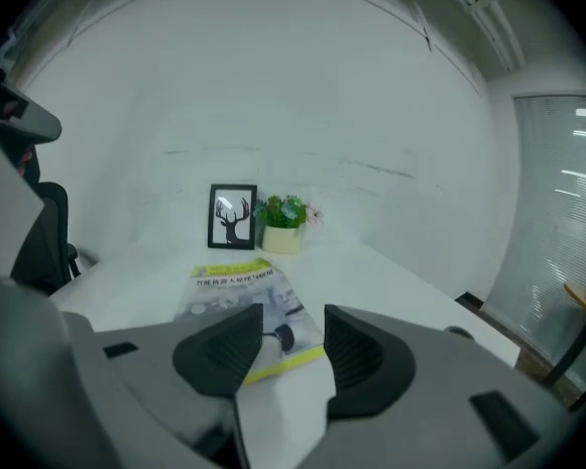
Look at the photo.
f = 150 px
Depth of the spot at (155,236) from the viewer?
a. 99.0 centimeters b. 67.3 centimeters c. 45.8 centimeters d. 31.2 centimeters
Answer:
c. 45.8 centimeters
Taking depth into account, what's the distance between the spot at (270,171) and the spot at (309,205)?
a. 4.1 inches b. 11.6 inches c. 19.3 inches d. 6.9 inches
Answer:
d. 6.9 inches
